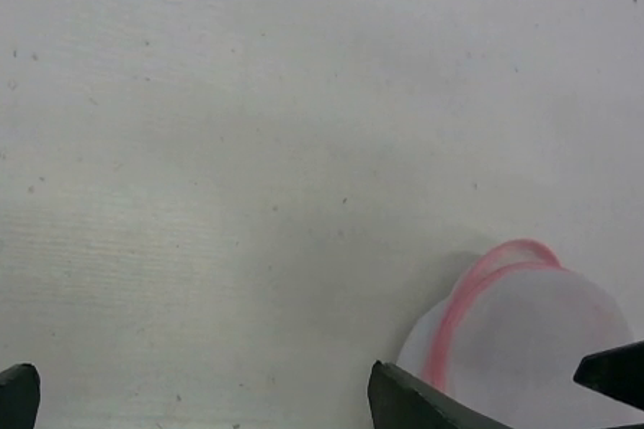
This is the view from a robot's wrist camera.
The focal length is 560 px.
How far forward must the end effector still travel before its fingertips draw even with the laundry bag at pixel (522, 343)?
approx. 12.9 cm
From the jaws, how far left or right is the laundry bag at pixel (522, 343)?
19.0 cm right
